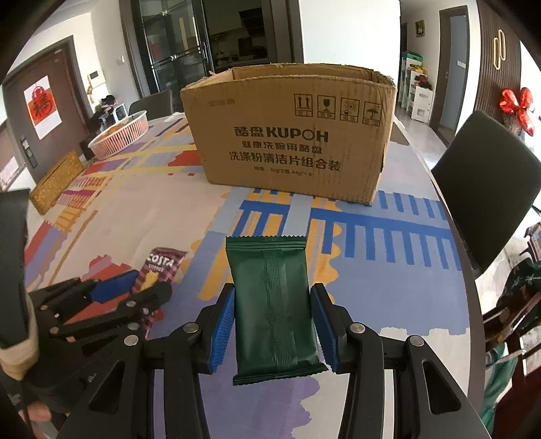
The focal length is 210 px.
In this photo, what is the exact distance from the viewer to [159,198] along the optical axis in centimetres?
29.8

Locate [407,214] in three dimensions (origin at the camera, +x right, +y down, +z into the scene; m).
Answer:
(0.171, -0.023, 0.225)

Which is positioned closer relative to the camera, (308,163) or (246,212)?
(308,163)

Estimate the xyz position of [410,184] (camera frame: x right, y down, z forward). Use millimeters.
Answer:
(209, -74, 264)

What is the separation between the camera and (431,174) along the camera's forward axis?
10.88 inches

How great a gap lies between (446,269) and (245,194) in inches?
10.55

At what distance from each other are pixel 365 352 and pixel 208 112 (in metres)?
0.250

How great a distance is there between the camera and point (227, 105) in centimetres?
18.7

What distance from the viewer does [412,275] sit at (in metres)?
0.175

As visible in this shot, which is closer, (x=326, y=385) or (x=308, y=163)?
(x=326, y=385)

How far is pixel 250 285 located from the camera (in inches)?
4.53

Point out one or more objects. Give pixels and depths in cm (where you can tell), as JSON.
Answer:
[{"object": "dark green snack packet", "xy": [274, 303], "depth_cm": 11.1}, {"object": "Costa packet", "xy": [162, 267], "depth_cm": 16.2}, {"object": "pink slatted basket", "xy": [122, 134], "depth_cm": 48.4}, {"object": "open brown cardboard box", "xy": [291, 134], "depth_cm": 19.7}, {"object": "dark chair", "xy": [490, 189]}, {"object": "yellow woven box", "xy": [57, 182]}]

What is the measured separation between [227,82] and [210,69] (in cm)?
160.2

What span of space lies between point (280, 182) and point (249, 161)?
1.82 inches

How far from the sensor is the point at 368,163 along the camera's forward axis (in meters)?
0.192

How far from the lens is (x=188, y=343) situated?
0.066 m

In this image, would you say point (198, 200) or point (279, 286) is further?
point (198, 200)

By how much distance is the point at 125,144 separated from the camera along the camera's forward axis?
0.516 meters
